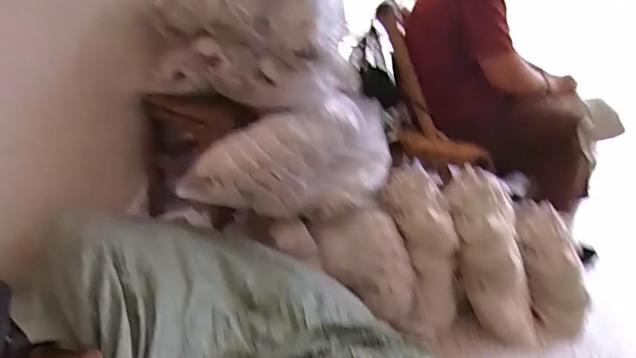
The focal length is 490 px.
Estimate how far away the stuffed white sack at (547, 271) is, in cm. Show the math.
Edges: (530, 199), (562, 339)
Real span ≈ 37.8 cm
Apparent span = sqrt((562 - 530)^2 + (339 - 199)^2) = 144 px
Distance = focal length * real span / apparent span = 490 * 37.8 / 144 = 128.6 cm
